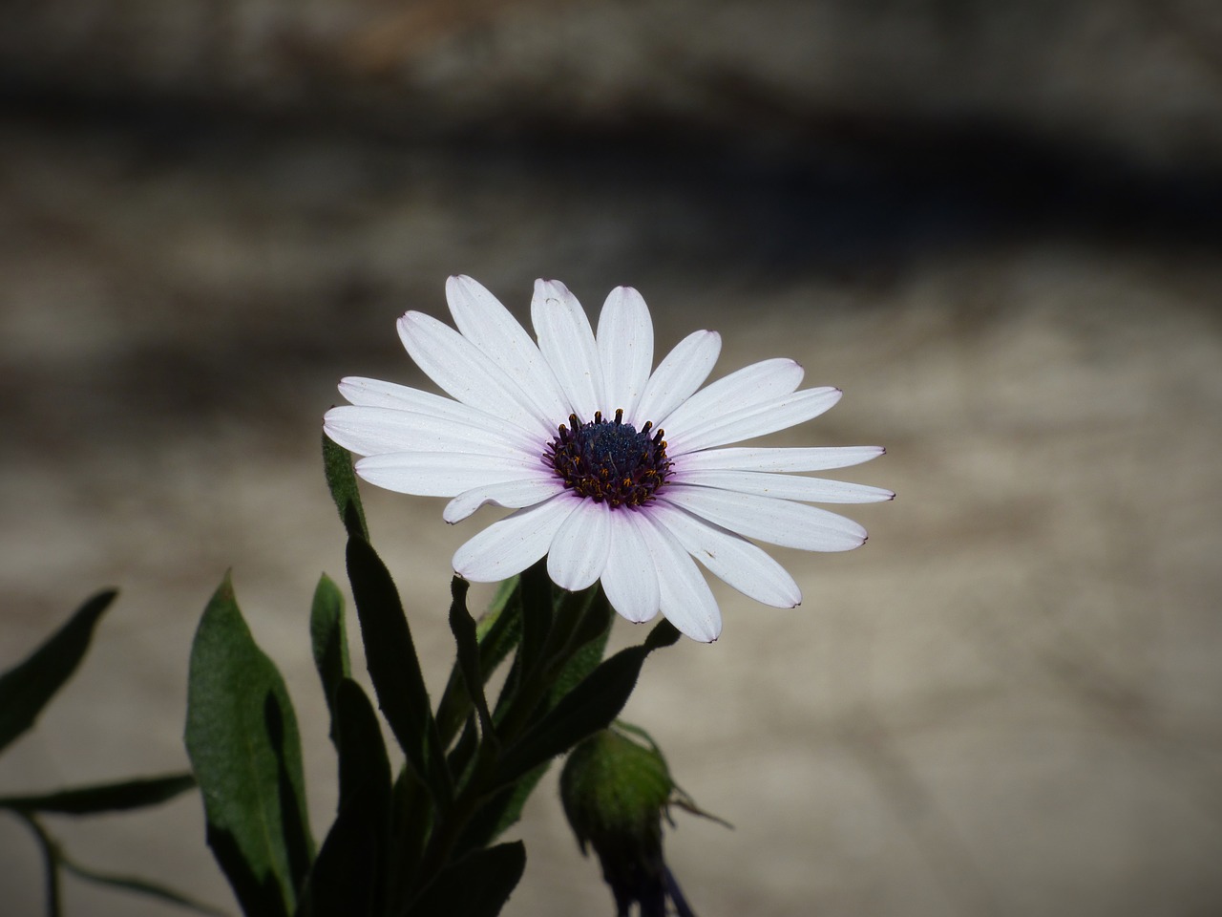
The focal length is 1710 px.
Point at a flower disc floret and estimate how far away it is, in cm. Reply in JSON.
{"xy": [610, 459], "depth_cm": 19.0}
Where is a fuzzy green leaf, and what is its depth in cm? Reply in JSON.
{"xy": [581, 708], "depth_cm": 17.3}
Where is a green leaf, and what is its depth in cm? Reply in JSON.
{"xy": [397, 669], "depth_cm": 18.2}
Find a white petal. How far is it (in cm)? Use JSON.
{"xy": [782, 485], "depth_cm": 18.4}
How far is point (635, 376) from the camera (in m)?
0.202
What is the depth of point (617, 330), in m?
0.202
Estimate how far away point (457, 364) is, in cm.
18.9
